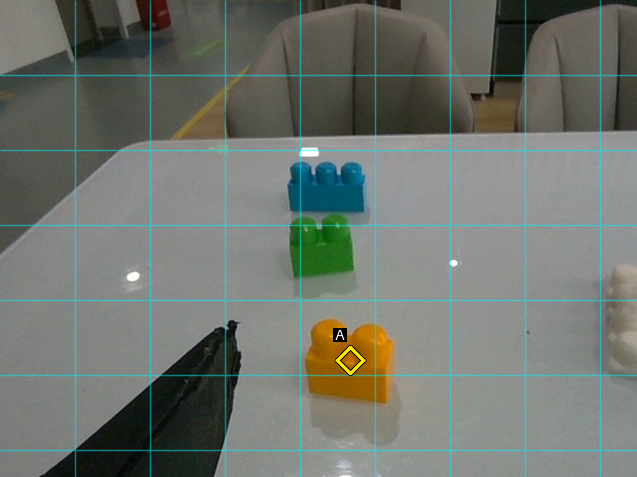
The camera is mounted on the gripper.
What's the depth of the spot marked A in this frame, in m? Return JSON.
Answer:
{"result_m": 0.383}
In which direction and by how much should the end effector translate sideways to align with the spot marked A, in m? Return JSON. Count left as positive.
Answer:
{"left_m": 0.035}
